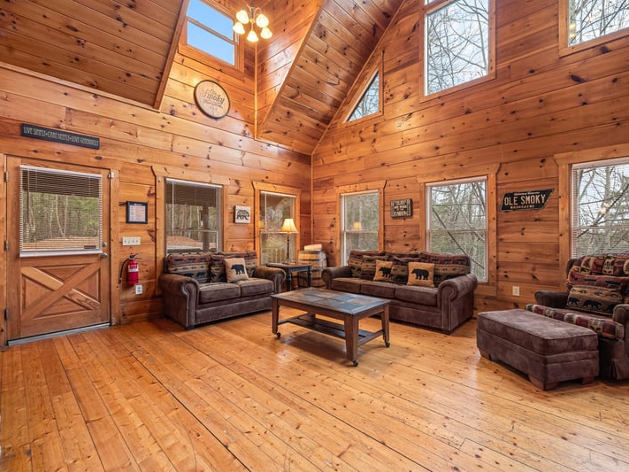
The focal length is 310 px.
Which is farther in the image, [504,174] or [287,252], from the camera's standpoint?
[287,252]

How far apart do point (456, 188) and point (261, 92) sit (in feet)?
11.8

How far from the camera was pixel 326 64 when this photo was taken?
5094 mm

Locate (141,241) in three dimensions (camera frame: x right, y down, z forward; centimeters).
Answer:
(-230, 7, 430)

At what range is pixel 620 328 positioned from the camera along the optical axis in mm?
2289

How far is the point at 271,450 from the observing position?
67.1 inches

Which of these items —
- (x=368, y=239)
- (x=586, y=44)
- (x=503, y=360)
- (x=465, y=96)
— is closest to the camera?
(x=503, y=360)

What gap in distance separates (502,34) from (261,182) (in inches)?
161

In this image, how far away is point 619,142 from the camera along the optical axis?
10.4ft

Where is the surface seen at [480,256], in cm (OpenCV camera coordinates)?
(231, 28, 425)

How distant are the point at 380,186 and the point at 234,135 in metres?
2.56

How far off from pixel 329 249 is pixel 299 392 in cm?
386

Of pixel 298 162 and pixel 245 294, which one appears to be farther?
pixel 298 162

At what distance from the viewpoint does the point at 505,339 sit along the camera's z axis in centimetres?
257

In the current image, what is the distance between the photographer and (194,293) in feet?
12.6

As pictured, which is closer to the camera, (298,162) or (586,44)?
(586,44)

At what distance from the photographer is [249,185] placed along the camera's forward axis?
17.8ft

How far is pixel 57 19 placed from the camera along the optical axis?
131 inches

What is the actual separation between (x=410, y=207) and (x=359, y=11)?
310 cm

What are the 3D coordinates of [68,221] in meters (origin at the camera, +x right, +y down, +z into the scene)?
(-2.84, -0.16, 3.75)

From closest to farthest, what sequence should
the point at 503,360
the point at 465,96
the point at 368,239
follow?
the point at 503,360
the point at 465,96
the point at 368,239

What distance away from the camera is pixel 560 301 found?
9.85ft

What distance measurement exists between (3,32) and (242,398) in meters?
4.21
